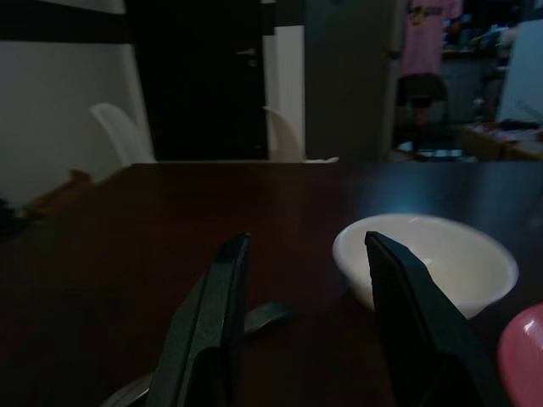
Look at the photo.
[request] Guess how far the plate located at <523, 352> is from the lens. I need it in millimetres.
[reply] around 241 mm
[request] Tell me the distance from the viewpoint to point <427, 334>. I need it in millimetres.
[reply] around 68 mm
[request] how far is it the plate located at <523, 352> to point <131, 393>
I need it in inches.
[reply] around 10.6 in
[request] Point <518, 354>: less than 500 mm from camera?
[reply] yep
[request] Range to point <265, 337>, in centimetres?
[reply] around 27.9 cm
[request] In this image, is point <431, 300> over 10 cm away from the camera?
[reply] nope
